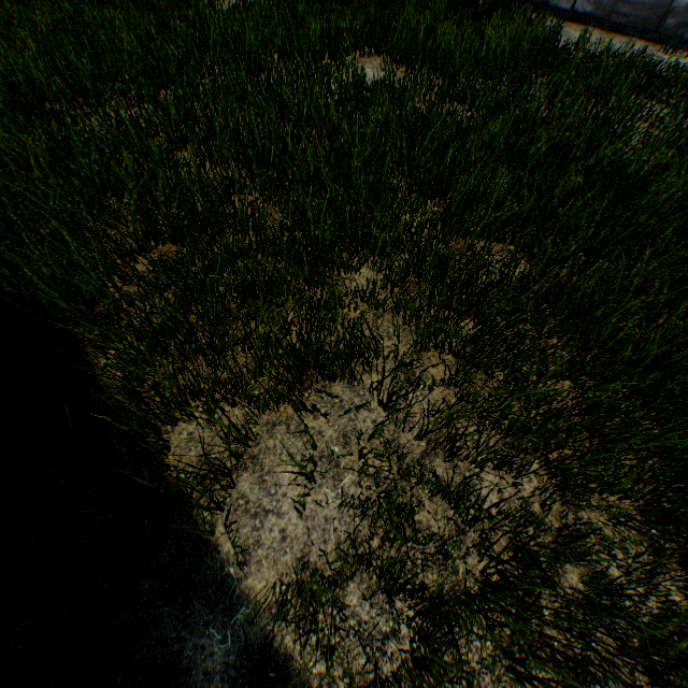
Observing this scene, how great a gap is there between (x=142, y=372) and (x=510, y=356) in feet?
10.1

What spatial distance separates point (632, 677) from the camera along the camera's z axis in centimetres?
192

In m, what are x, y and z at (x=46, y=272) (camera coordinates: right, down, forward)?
(-2.42, -0.58, 2.80)

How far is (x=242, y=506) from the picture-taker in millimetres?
2363

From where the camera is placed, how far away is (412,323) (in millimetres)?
3262

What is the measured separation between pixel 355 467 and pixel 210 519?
1044 millimetres

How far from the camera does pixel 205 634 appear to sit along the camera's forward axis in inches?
78.5

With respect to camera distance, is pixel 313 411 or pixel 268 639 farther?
pixel 313 411

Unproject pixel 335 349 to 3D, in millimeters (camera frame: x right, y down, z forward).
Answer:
(-61, 44, 2588)

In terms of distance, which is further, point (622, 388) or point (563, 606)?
point (622, 388)

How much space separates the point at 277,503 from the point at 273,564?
357mm

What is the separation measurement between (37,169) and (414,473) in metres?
4.91

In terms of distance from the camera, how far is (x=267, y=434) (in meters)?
2.64

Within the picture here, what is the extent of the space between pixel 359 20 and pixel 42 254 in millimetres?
7612

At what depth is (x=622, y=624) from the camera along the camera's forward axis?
190 cm

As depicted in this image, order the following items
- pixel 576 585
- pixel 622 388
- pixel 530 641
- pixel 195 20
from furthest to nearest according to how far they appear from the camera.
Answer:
pixel 195 20 → pixel 622 388 → pixel 576 585 → pixel 530 641

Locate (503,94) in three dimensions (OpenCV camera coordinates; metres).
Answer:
(2.39, -3.75, 5.16)

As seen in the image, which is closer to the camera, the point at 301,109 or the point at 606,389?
the point at 606,389

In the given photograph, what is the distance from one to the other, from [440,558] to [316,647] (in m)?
0.90

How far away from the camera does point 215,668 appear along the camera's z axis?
1919 millimetres

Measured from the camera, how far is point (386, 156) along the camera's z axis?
4277 millimetres

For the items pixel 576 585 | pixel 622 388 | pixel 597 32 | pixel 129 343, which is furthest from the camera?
pixel 597 32

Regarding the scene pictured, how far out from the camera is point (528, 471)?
255cm
